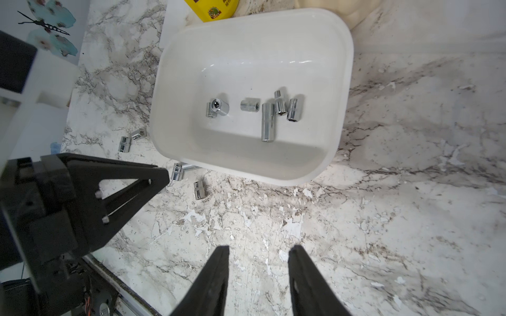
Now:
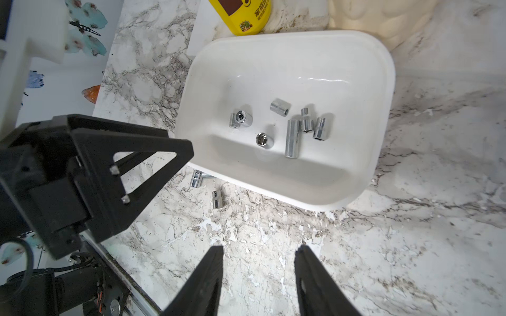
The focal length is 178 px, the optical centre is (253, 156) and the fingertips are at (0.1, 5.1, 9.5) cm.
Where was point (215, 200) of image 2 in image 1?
[197, 190]
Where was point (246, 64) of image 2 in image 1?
[218, 52]
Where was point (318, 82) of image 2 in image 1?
[290, 65]
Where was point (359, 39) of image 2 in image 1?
[320, 16]
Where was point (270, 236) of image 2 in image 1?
[253, 220]
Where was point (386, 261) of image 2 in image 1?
[361, 231]
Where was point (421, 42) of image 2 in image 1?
[380, 18]
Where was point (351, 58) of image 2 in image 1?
[316, 37]
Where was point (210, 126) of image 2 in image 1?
[187, 118]
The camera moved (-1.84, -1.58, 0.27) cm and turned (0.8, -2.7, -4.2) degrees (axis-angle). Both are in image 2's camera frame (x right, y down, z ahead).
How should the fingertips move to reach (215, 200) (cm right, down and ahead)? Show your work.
Same point in image 1: (197, 190)
Lens distortion: small, but non-square pixels can throw off triangulation
Depth ≈ 27.3 cm
Right of the camera ≈ -5.9 cm
Down from the camera ≈ 6.2 cm
From the fingertips = (right, down, depth) − fingertips = (-5.9, 6.2, 27.3) − (0.1, 5.1, 9.5) = (-6.0, 1.1, 17.8) cm
Would the fingertips close on that exact spot? no
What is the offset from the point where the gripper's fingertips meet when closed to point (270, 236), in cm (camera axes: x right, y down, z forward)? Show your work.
Same point in image 1: (253, 220)
Lens distortion: small
With the camera's turn undone = (253, 220) rotated by (-0.8, 2.7, 4.2) degrees = (257, 223)
Shift in x = 257 − 270 = -13 px
Pixels from centre = 257 − 253 = 4 px
Depth = (focal length × move right − pixels from centre × move ahead) ÷ shift = (178 × (-1.84) − 4 × 0.27) ÷ (-13) = (-327.52 − 1.08) ÷ (-13) = -328.6 ÷ (-13) = 25.3 cm
Right of the camera ≈ 2.4 cm
Down from the camera ≈ 10.6 cm
From the fingertips = (right, down, depth) − fingertips = (2.4, 10.6, 25.3) − (0.1, 5.1, 9.5) = (2.3, 5.5, 15.8) cm
Would the fingertips close on that exact spot? no
